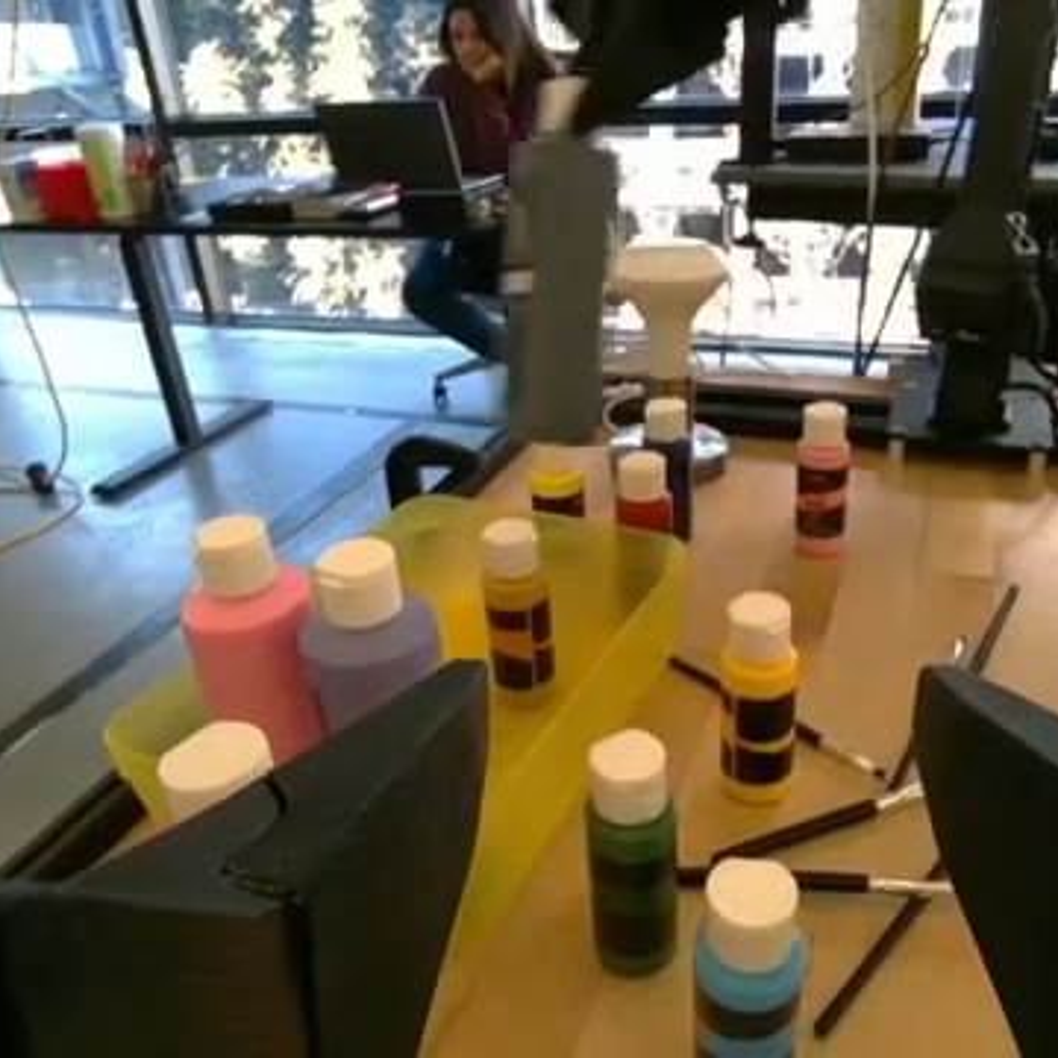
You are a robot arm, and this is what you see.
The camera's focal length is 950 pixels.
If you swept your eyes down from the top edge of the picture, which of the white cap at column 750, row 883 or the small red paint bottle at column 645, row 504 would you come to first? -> the small red paint bottle
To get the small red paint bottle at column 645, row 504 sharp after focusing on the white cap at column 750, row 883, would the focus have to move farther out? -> yes
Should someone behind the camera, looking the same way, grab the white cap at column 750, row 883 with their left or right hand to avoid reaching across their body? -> right
